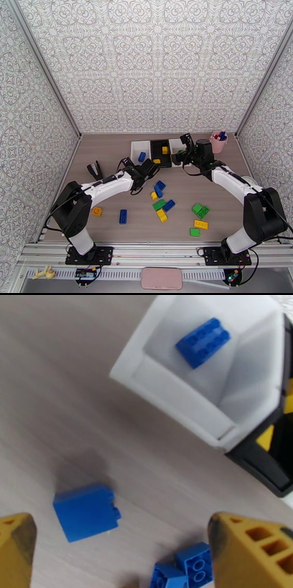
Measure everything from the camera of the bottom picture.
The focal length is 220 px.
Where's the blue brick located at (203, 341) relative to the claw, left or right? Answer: Right.
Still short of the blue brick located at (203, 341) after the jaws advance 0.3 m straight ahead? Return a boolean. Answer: False
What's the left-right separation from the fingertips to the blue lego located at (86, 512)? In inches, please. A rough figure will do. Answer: 1 in to the left.
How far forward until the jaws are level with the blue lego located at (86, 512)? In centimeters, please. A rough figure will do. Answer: 4 cm.
